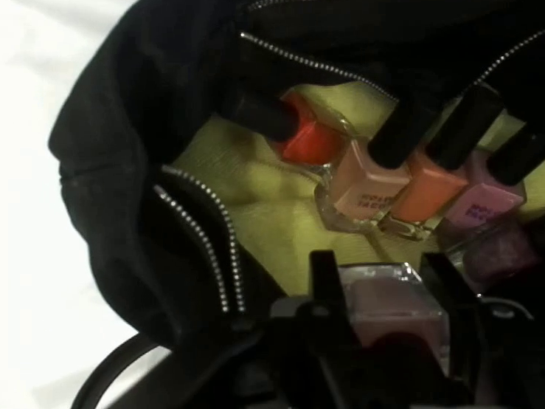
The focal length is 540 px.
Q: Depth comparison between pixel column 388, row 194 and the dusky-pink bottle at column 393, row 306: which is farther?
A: pixel column 388, row 194
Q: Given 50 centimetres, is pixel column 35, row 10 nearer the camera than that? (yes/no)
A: yes
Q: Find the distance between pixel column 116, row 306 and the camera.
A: 18.1 centimetres
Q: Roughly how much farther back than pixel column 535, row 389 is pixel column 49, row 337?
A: 28.2 centimetres
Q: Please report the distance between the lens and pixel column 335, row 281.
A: 14.6 centimetres
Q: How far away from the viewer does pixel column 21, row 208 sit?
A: 34.4 centimetres
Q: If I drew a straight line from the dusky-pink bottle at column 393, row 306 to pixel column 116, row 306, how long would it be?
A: 9.3 centimetres
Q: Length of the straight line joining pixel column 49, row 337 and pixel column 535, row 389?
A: 34.9 centimetres
